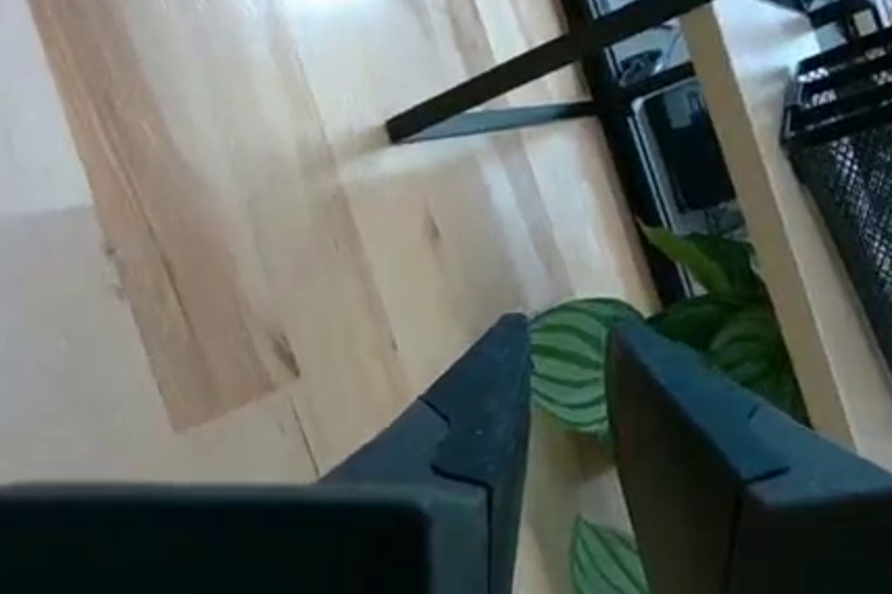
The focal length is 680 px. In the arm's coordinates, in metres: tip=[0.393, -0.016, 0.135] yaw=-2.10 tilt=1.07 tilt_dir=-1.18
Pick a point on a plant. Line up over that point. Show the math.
Plant: at (724, 322)
Going straight down, the gripper lands at: (192, 431)
Offset right in the image ≈ 0.172 m
Offset up in the image ≈ 0.053 m
Image right, in the arm's axes = (cos(yaw), sin(yaw)) = (cos(-2.10), sin(-2.10)) = (-0.505, -0.863)
Image up, in the arm's axes = (-sin(yaw), cos(yaw)) = (0.863, -0.505)
Move = offset right × image right + offset up × image up = 0.172 × (-0.505, -0.863) + 0.053 × (0.863, -0.505) = (-0.041, -0.175) m
New position = tip + move = (0.393, -0.016) + (-0.041, -0.175) = (0.352, -0.191) m
Length of the move = √((-0.041)² + (-0.175)²) = 0.180 m
Lined up already (within 0.02 m)? 0.180 ≥ 0.02, so no
